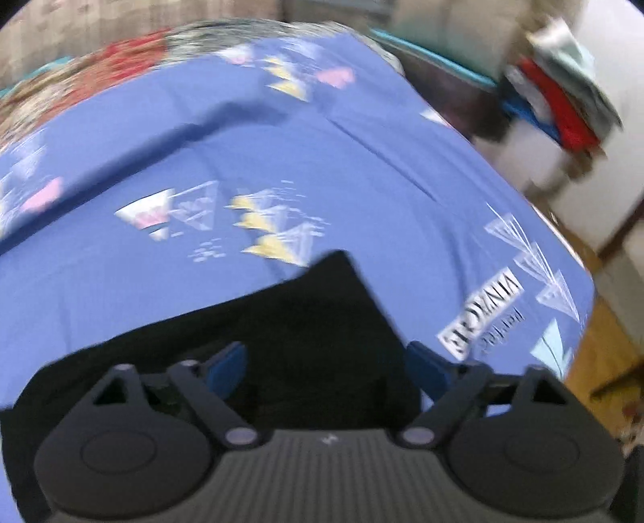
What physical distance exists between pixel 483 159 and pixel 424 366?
52.0 centimetres

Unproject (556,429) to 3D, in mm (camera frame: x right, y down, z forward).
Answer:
(55, 37, 49)

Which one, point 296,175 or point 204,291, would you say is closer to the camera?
point 204,291

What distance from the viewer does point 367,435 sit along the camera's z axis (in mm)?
60

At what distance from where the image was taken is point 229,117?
431 millimetres

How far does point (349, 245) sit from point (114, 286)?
0.269 meters

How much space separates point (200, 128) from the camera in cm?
40.8

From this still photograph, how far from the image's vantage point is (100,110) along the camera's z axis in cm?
33.2

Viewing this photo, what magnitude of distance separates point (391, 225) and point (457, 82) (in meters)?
0.427

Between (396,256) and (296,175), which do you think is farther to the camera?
(296,175)

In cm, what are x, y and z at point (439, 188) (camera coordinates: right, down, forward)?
(15.9, -12.5, 40.2)

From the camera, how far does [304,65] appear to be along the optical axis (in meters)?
0.487

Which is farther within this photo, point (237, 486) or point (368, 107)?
point (368, 107)

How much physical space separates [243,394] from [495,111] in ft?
2.290

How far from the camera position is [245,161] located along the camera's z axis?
1.317ft

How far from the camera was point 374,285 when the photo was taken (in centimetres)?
29.9

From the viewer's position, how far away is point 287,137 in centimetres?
44.8

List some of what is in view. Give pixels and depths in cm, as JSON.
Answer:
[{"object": "black pants", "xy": [314, 322], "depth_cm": 23.7}, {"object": "red patterned blanket", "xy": [121, 60], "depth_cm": 42.2}, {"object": "blue bedsheet", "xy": [282, 161], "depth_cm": 40.8}]
